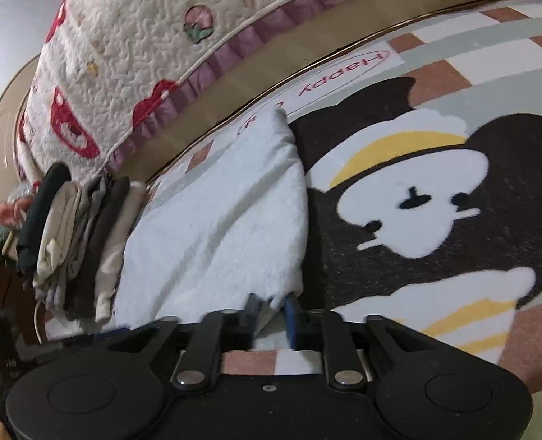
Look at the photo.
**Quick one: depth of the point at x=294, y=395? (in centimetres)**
5.1 cm

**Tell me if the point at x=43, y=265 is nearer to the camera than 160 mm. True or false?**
False

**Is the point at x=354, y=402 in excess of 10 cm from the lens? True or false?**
False

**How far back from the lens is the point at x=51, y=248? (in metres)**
0.361 m

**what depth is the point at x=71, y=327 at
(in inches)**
22.0 in

